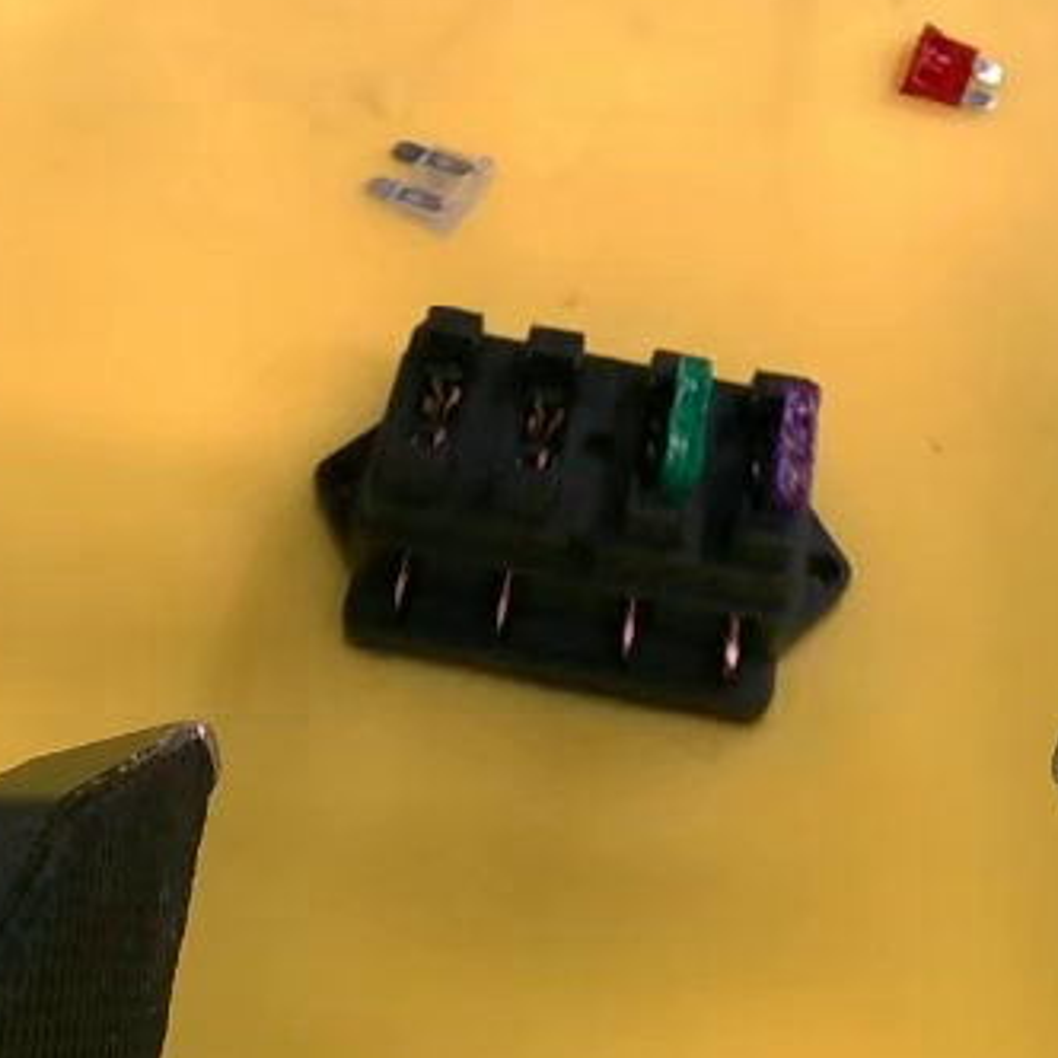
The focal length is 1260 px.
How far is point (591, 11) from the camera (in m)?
0.260
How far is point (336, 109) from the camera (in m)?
0.240
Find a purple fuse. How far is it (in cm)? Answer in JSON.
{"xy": [791, 463], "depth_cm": 16.7}
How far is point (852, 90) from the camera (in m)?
0.257
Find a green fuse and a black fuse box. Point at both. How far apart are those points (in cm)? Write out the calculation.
Green fuse: at (680, 470), depth ≈ 16.7 cm
Black fuse box: at (565, 517), depth ≈ 17.1 cm
Gap in the image plane ≈ 1.6 cm
Depth gap = 17.1 − 16.7 = 0.4 cm
Distance = √(gap in the image plane² + depth gap²) = √(1.6² + 0.4²) = 1.6 cm
